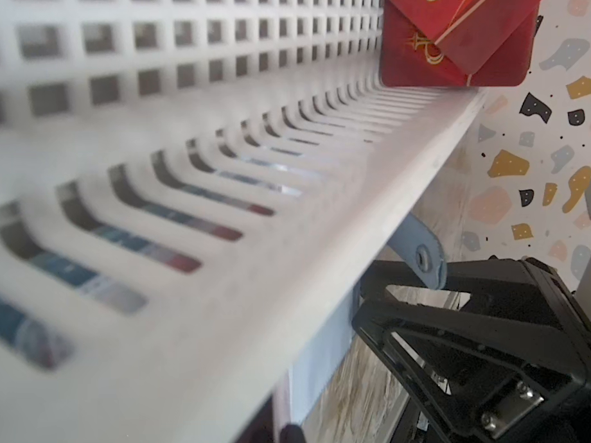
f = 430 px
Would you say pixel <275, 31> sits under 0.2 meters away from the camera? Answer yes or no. yes
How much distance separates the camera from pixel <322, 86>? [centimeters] approx. 14.0 centimeters
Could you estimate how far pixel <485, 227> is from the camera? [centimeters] approx. 70.7 centimeters
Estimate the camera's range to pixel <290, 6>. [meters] approx. 0.113 meters
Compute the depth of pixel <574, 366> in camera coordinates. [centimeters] approx. 16.8 centimeters
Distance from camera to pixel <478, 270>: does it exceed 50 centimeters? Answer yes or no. no
